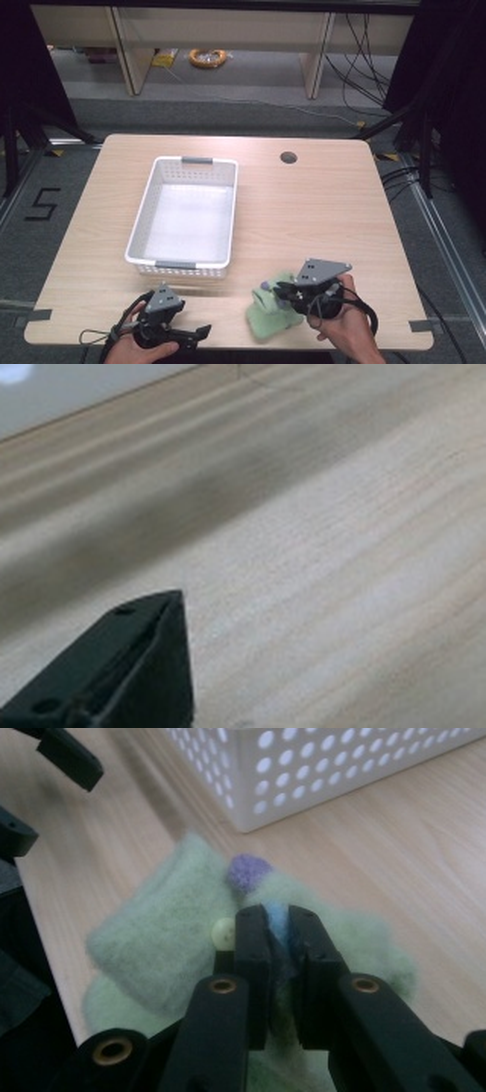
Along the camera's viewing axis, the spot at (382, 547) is 140 millimeters out.
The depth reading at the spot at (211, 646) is 126 millimeters.
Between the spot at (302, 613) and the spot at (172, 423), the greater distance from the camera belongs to the spot at (172, 423).
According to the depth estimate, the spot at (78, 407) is 150 millimeters from the camera.
